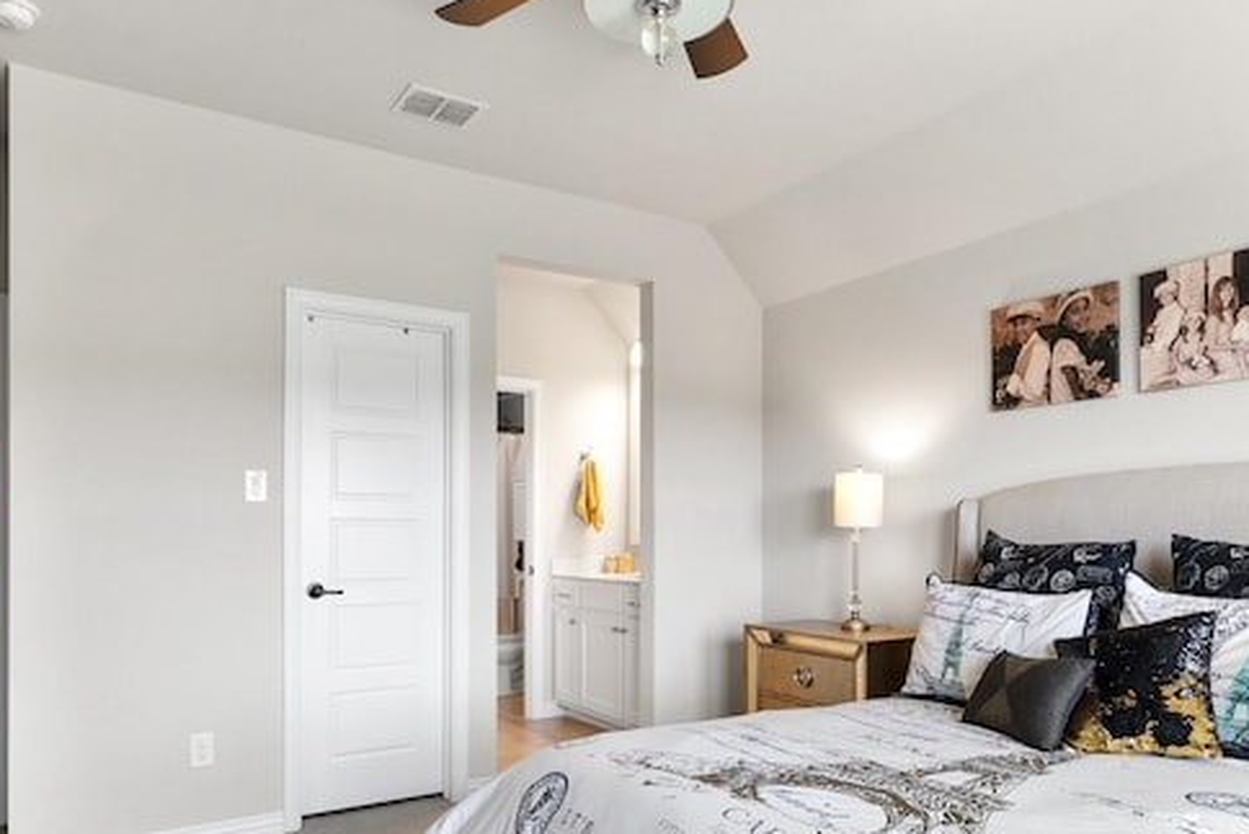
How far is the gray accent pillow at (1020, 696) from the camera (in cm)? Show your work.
Edges: (982, 672), (1075, 708)
Physical span ≈ 25.5 cm
Span in the image = √((1075 - 982)² + (708 - 672)²) = 100 px
Focal length ≈ 920 px
Depth = focal length × physical span / span in the image = 920 × 25.5 / 100 = 234.6 cm
